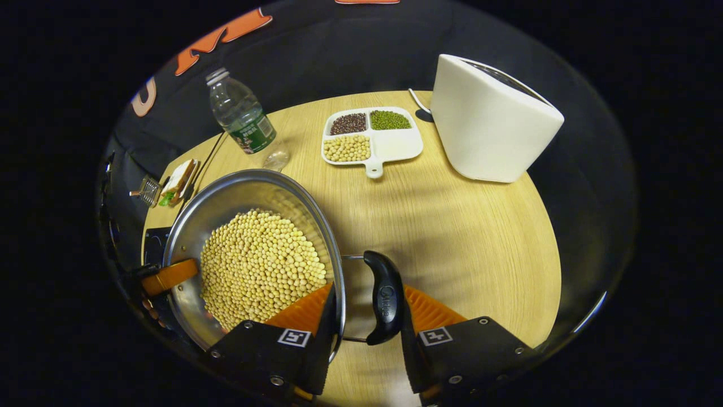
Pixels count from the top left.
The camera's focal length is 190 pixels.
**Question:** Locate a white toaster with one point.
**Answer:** (491, 130)

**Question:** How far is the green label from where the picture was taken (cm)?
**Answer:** 18.5

